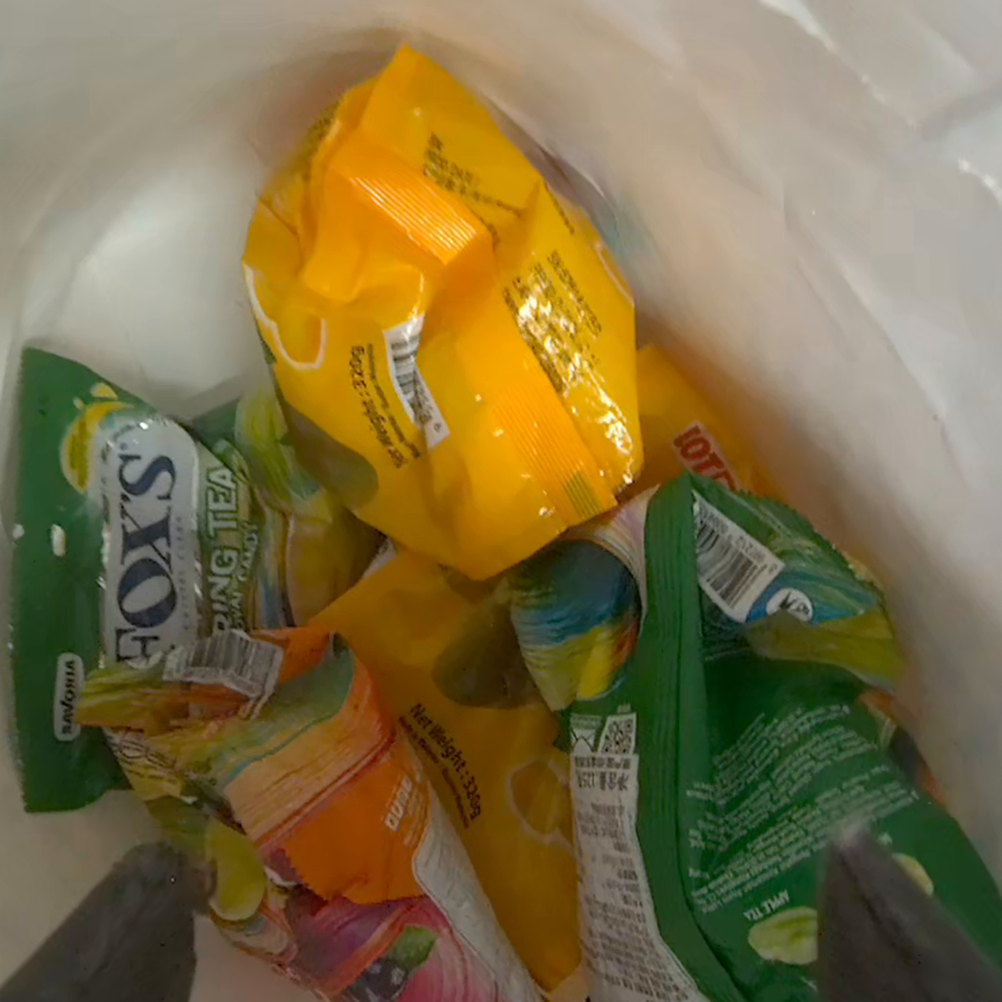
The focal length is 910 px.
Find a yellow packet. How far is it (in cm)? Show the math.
Pixel: (439, 294)
Edges: (285, 168), (602, 510)
Span in pixels = √((602 - 285)² + (510 - 168)²) = 466 px
Physical span ≈ 12.4 cm
Distance from the camera = focal length · physical span / span in pixels = 910 · 12.4 / 466 = 24.2 cm
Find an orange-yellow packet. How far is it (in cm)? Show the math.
Pixel: (250, 730)
Edges: (247, 950), (440, 820)
Span in pixels = √((440 - 247)² + (950 - 820)²) = 233 px
Physical span ≈ 6.4 cm
Distance from the camera = focal length · physical span / span in pixels = 910 · 6.4 / 233 = 25.0 cm
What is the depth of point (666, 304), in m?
0.260
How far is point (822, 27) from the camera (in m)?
0.133
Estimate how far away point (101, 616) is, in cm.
29.4
